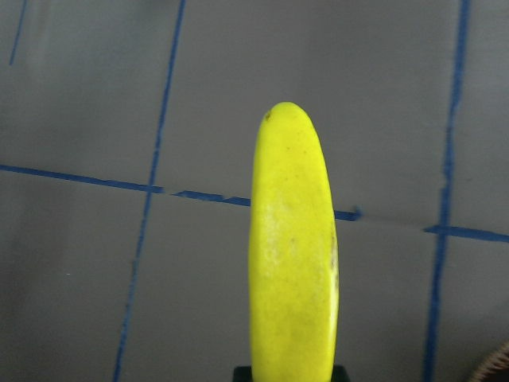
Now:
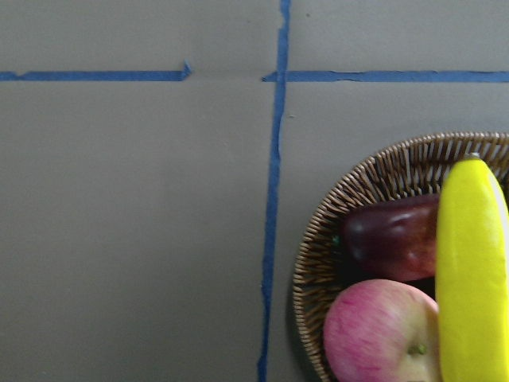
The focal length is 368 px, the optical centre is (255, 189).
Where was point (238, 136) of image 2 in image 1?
[401, 276]
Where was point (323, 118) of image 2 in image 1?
[481, 272]
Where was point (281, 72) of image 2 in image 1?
[443, 227]
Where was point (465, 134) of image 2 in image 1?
out of view
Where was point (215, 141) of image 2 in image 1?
[380, 277]
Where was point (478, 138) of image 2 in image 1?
out of view
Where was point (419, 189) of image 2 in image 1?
out of view
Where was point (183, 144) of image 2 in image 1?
[352, 275]
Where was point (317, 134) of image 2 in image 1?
[475, 285]
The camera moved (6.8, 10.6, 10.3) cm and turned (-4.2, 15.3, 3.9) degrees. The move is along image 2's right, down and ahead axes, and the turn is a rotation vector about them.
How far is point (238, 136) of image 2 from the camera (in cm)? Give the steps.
Same point in image 1: (401, 276)
Lens distortion: small
With the camera's turn undone = (401, 276) rotated by (4.2, -15.3, -3.9) degrees = (299, 237)
Parallax in y = 237 - 136 = 101 px
Pixels from centre = 237 - 189 = 48 px
Depth = (focal length * move down - pixels from centre * move ahead) / parallax = (368 * 10.6 - 48 * 10.3) / 101 = (3900.8 - 494.4) / 101 = 3406.4 / 101 = 33.7 cm
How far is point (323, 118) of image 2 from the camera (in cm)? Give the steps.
Same point in image 1: (481, 272)
Lens distortion: small
With the camera's turn undone = (481, 272) rotated by (4.2, -15.3, -3.9) degrees = (364, 226)
Parallax in y = 226 - 118 = 108 px
Pixels from centre = 226 - 189 = 37 px
Depth = (focal length * move down - pixels from centre * move ahead) / parallax = (368 * 10.6 - 37 * 10.3) / 108 = (3900.8 - 381.1) / 108 = 3519.7 / 108 = 32.6 cm
